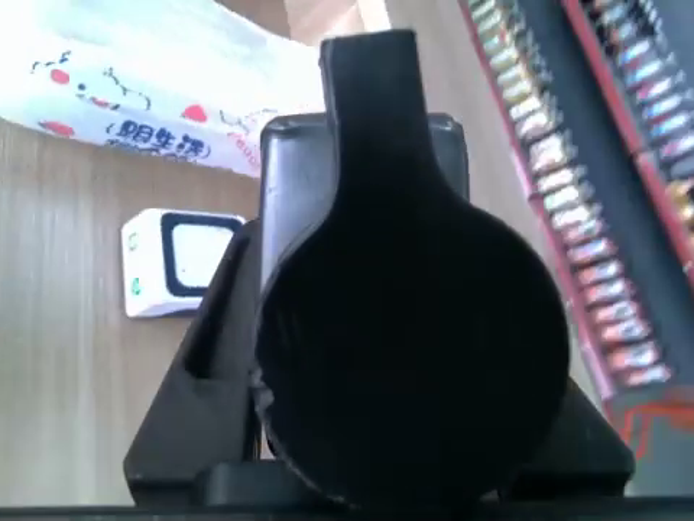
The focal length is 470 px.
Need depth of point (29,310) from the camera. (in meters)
0.369
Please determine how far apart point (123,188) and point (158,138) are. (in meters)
0.066
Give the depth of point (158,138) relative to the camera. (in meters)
0.460
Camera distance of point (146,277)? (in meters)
0.405
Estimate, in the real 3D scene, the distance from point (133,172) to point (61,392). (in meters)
0.239
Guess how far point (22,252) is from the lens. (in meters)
0.378
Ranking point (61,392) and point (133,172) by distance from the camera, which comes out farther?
point (133,172)
